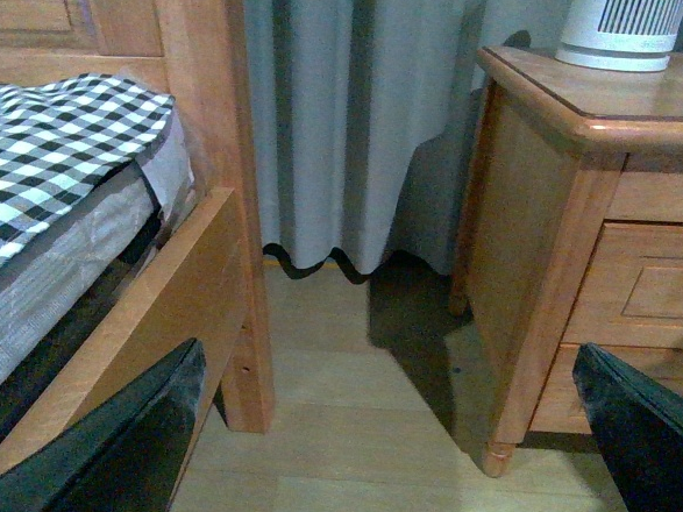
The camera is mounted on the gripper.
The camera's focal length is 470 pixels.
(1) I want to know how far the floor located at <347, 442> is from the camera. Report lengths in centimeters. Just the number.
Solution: 66
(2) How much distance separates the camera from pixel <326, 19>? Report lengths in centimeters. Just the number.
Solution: 73
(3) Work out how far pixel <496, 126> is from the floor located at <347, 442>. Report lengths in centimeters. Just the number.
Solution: 49
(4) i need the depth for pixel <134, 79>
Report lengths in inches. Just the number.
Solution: 16
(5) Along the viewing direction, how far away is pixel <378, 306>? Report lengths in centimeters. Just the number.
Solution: 94
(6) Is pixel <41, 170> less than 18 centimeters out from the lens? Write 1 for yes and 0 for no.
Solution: 0
